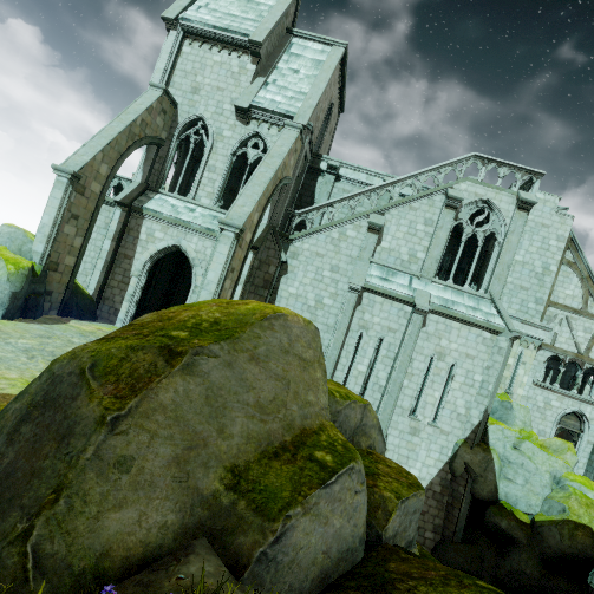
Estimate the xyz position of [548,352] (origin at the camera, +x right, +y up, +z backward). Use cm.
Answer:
(1393, -310, -2088)

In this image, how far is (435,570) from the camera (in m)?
5.56

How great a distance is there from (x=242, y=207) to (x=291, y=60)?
1167 cm

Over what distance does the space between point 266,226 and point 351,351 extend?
730 cm

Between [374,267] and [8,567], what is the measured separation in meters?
16.9

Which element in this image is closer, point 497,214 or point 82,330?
point 82,330

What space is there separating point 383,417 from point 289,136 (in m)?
13.4

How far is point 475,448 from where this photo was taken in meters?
16.5

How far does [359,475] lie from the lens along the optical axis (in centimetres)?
591

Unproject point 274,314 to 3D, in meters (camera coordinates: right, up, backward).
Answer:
(-0.40, -0.33, -6.75)

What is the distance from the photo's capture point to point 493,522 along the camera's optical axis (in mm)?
14700

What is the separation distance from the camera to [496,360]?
55.3 ft

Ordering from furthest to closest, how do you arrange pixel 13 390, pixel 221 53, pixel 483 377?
pixel 221 53 → pixel 483 377 → pixel 13 390

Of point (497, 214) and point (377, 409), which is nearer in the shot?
point (377, 409)

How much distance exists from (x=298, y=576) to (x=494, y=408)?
16.6 metres

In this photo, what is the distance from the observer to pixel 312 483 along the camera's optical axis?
513cm

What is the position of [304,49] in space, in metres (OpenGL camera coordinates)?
(0.40, 13.81, -21.69)

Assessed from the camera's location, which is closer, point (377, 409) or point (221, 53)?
point (377, 409)

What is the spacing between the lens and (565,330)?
20900 mm

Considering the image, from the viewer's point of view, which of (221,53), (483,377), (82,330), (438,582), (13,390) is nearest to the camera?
(438,582)

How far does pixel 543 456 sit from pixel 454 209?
11.5 metres

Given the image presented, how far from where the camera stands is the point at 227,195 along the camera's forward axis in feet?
73.6

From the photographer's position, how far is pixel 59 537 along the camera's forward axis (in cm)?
351
